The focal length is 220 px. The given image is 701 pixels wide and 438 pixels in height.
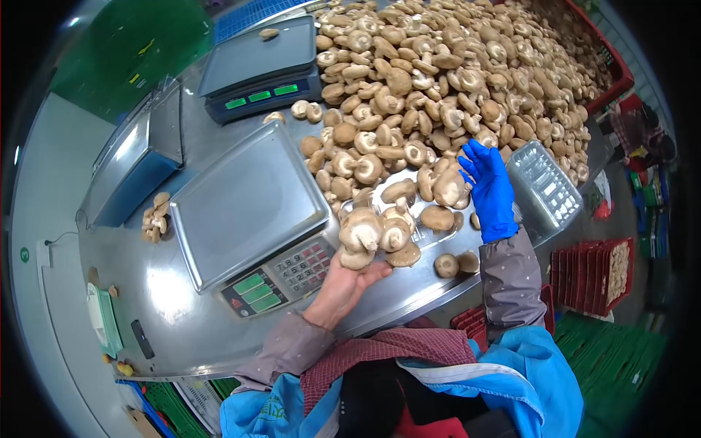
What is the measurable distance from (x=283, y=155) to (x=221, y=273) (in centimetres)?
27.1

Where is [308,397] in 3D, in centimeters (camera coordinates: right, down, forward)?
(-4.2, 21.0, 20.8)

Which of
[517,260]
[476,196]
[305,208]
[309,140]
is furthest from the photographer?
[309,140]

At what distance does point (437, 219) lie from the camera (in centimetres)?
31.4

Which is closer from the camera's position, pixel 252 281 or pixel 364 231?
pixel 364 231

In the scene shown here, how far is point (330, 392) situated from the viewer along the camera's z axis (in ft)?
0.626

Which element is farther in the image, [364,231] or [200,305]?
[200,305]

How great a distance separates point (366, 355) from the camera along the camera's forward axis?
0.245 metres

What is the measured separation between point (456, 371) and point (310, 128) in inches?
22.30

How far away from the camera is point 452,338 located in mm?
269

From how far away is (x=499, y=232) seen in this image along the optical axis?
262 millimetres

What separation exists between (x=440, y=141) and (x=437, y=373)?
438mm

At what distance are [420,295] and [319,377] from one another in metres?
0.299

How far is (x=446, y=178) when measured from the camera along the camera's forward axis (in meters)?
0.300

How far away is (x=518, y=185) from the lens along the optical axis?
0.335 meters

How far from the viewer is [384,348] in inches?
10.12

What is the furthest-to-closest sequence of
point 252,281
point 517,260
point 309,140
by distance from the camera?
point 309,140, point 252,281, point 517,260

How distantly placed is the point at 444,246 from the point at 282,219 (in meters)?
0.355

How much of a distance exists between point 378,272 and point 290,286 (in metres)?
0.201

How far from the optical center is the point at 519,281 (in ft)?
0.786

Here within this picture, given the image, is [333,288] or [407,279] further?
[407,279]

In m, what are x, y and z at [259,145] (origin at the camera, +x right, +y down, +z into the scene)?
(-0.173, -0.162, 0.419)

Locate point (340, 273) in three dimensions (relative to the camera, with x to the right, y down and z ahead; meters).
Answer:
(-0.004, 0.070, 0.311)
